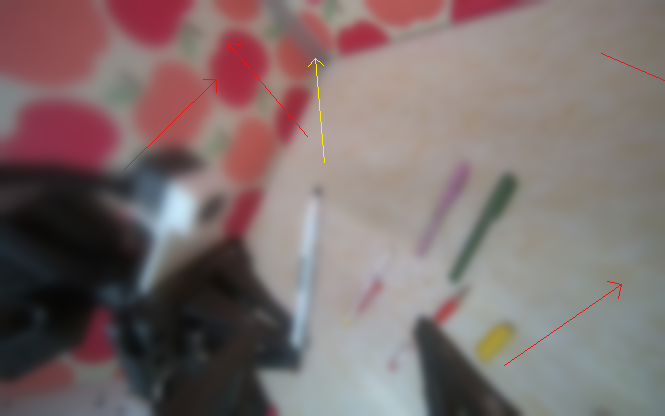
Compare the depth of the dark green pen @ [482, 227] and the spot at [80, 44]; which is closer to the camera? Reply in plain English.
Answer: Of the dark green pen @ [482, 227] and the spot at [80, 44], the camera is closer to the dark green pen @ [482, 227].
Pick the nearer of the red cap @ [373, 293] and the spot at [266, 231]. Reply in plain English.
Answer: From the camera's viewpoint, the closer of the red cap @ [373, 293] and the spot at [266, 231] is the red cap @ [373, 293].
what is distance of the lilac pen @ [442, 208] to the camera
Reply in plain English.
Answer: The camera is separated from the lilac pen @ [442, 208] by 0.315 metres.
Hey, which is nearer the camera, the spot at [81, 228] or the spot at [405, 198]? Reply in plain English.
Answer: Of the two, the spot at [81, 228] and the spot at [405, 198], the one nearest the camera is the spot at [81, 228].
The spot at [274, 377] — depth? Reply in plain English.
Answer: From where the picture was taken, the spot at [274, 377] is about 0.412 metres away.
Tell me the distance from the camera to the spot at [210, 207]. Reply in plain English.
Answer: The camera is separated from the spot at [210, 207] by 0.138 metres.
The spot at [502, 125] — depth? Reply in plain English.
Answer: The spot at [502, 125] has a depth from the camera of 0.312 metres.
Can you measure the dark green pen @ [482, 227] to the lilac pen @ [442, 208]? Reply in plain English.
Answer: In the real scene, the dark green pen @ [482, 227] and the lilac pen @ [442, 208] are separated by 0.053 metres, point to point.
